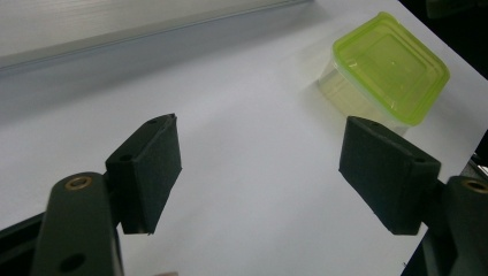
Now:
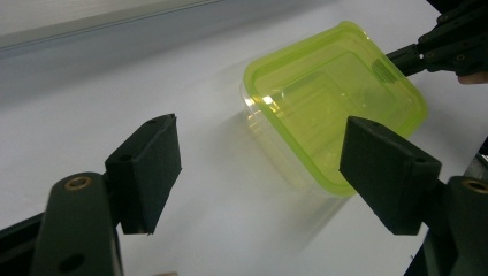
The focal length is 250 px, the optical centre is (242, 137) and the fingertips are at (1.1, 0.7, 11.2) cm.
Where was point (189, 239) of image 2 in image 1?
[192, 241]
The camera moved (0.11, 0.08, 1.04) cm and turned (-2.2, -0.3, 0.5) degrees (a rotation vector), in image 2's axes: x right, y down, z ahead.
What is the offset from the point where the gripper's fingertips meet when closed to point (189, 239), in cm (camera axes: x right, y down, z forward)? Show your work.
In image 1: (192, 241)
Lens distortion: small
With the camera's turn undone = (192, 241) rotated by (2.2, 0.3, -0.5) degrees = (195, 230)
Parallax in y = 230 - 239 = -9 px, too small to triangulate
Estimated depth ≈ 15.7 cm
Right of the camera = (x - centre x) · depth / focal length = (189 - 242) · 15.7 / 250 = -3.3 cm
Down from the camera = (y - centre y) · depth / focal length = (239 - 137) · 15.7 / 250 = 6.4 cm
Offset = (right, down, depth) - fingertips = (-3.3, 6.4, 15.7) - (1.1, 0.7, 11.2) = (-4.4, 5.7, 4.5) cm
Between the fingers? no
